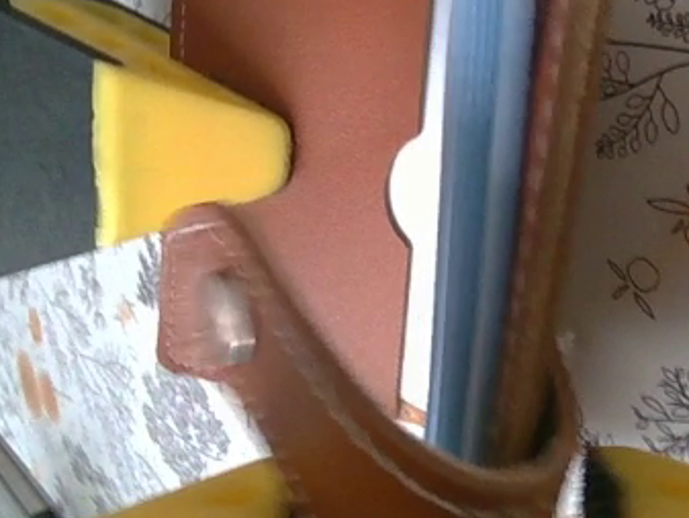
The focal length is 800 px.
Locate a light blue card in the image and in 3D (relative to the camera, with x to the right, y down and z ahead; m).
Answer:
(493, 99), at (0.020, -0.021, 0.103)

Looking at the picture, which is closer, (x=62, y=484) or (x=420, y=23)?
(x=420, y=23)

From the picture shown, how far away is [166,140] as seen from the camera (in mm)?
152

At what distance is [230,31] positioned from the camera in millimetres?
162

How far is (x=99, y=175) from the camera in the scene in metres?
0.152

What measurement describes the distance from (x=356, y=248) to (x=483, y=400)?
6.3 cm

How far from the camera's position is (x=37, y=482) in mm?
528

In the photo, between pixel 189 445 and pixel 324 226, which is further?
pixel 189 445

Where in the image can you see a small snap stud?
(223, 316)

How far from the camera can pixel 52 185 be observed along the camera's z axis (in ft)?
0.509

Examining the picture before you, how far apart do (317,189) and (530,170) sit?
0.069 meters

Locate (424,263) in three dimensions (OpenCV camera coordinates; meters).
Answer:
(0.016, 0.001, 0.158)

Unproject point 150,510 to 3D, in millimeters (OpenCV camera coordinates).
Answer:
(-18, 23, 80)

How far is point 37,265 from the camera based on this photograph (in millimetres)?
161

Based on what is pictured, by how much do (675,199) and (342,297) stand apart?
7.7cm

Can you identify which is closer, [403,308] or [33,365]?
[403,308]

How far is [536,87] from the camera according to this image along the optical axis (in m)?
0.101

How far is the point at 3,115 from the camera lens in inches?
6.05
